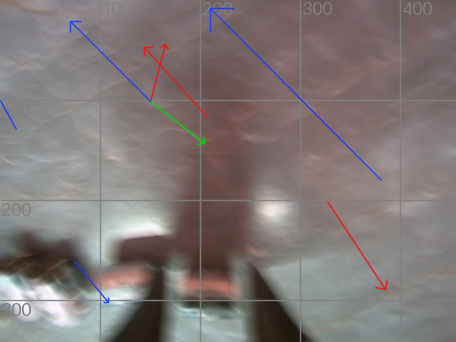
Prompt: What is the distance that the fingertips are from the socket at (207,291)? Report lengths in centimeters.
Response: 1.0 cm

